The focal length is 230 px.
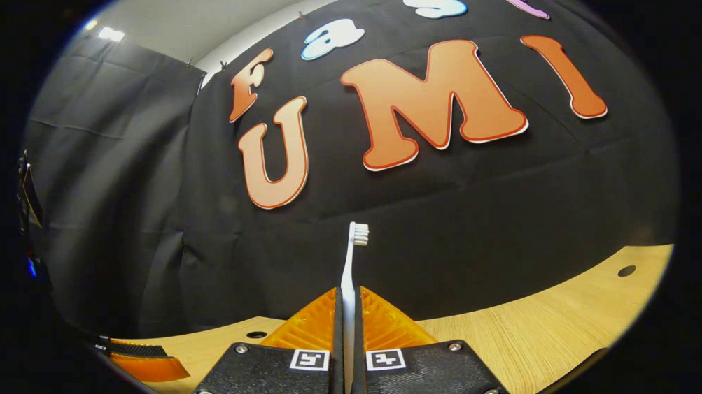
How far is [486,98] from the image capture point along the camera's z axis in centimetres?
33.5

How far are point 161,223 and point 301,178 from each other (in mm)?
587

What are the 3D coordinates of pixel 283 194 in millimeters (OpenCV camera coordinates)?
(-172, -7, 557)

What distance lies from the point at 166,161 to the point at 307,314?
3.007 ft

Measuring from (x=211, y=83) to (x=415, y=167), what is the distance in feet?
3.535

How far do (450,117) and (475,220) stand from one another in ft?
0.723

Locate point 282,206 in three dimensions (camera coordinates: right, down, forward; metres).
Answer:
(-0.177, 0.028, 0.562)

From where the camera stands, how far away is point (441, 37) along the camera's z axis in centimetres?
37.5

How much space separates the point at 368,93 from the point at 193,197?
27.92 inches

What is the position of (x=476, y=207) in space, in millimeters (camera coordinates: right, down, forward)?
(225, 23, 358)

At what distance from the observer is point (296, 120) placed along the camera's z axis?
547 mm

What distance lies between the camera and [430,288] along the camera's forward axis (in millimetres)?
389

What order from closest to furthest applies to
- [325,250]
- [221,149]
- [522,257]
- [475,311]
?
1. [522,257]
2. [475,311]
3. [325,250]
4. [221,149]

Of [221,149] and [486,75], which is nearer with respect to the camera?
[486,75]

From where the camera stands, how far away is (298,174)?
21.12 inches

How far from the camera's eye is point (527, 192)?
0.312 meters

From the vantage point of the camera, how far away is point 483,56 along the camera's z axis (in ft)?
1.077

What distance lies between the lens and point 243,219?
62.6cm

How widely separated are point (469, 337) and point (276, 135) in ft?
2.276

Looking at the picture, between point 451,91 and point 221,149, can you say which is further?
point 221,149

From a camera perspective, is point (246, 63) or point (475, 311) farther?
point (246, 63)

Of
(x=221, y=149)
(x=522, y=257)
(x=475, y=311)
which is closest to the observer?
(x=522, y=257)

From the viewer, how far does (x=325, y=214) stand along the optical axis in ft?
1.635
